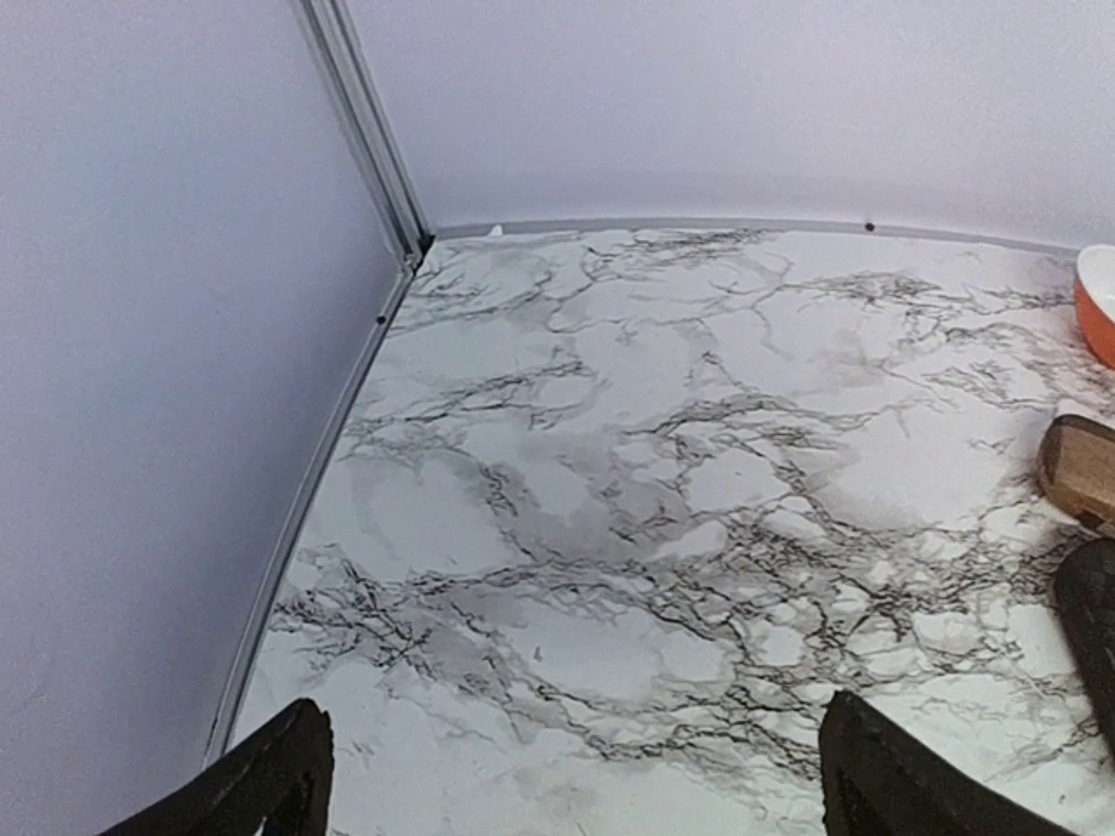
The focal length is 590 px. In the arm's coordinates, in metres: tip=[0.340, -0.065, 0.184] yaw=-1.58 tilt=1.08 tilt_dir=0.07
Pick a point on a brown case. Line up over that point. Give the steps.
Brown case: pixel (1077, 444)
Spot straight below the gripper: (637, 783)
Gap right in the picture ≈ 0.271 m
Gap up in the picture ≈ 0.128 m
Picture right, in the arm's axes = (cos(yaw), sin(yaw)) = (cos(-1.58), sin(-1.58)) = (-0.009, -1.000)
Picture up, in the arm's axes = (-sin(yaw), cos(yaw)) = (1.000, -0.009)
Move = gap right × picture right + gap up × picture up = 0.271 × (-0.009, -1.000) + 0.128 × (1.000, -0.009) = (0.126, -0.272) m
Goal = tip + move = (0.340, -0.065) + (0.126, -0.272) = (0.466, -0.337) m
Distance to move = √(0.126² + (-0.272)²) = 0.300 m
Lined up before the move (within 0.02 m)? 0.300 ≥ 0.02, so no
